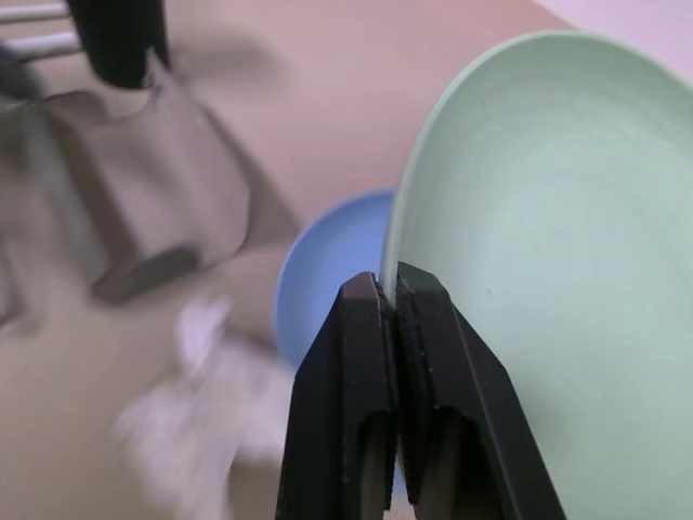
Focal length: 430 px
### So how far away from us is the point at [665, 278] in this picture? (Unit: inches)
6.1 inches

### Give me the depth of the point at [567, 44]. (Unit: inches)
5.4 inches

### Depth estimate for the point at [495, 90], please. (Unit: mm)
129 millimeters

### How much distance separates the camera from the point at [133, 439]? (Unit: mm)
201 millimeters

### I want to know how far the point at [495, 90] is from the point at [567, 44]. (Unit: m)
0.031 meters

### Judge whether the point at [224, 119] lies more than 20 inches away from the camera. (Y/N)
N

